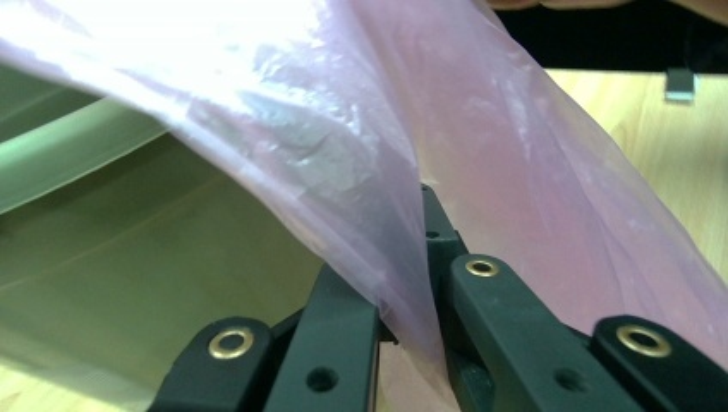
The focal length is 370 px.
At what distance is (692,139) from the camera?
12.11 inches

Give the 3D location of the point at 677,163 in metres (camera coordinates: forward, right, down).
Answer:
(0.292, 0.248, -0.034)

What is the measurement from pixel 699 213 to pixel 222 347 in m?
0.323

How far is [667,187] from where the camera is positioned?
0.277 m

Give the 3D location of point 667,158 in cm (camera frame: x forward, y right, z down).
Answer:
(29.9, 24.5, -3.9)

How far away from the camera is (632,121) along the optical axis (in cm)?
34.3

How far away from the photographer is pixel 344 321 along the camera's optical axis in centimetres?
6.1

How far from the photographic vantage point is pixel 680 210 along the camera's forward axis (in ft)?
0.857

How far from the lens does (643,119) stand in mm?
341

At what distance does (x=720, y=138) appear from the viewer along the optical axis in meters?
0.302

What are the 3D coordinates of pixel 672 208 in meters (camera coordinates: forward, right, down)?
(0.263, 0.220, 0.002)

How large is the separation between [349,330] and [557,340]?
3.1 cm

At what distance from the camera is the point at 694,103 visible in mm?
339

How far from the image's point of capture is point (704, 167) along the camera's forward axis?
283 millimetres

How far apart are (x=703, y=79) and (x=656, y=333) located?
442mm
